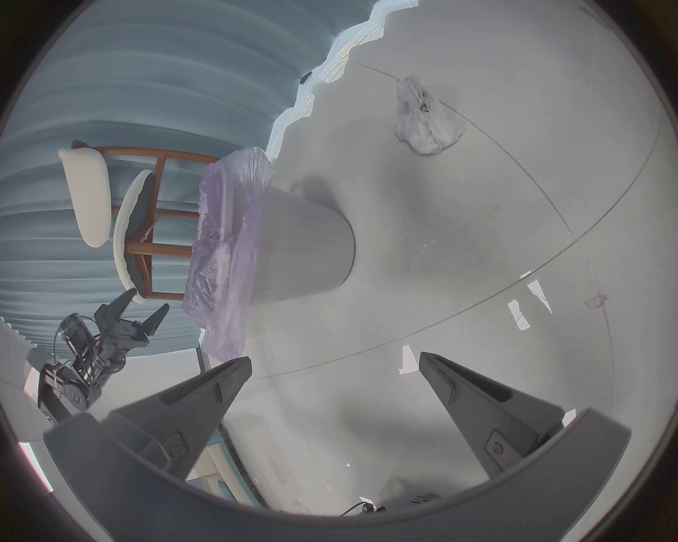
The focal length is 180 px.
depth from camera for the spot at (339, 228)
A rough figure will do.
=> 32 centimetres
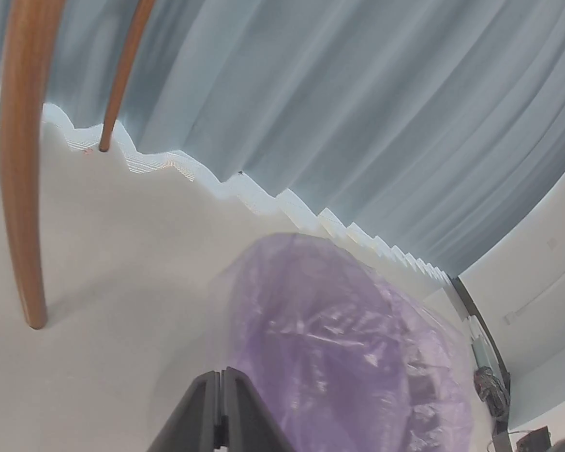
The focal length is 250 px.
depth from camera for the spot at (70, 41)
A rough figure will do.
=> 32 centimetres
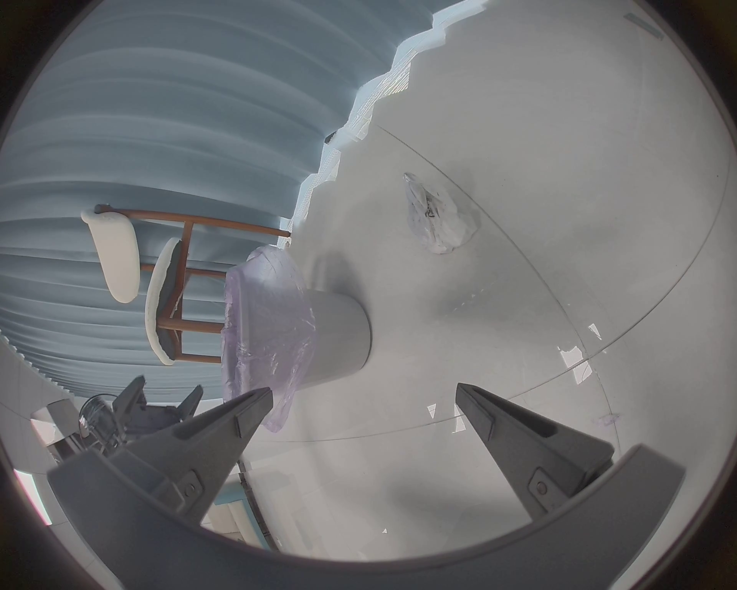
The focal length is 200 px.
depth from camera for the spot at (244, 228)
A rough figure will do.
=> 63 centimetres
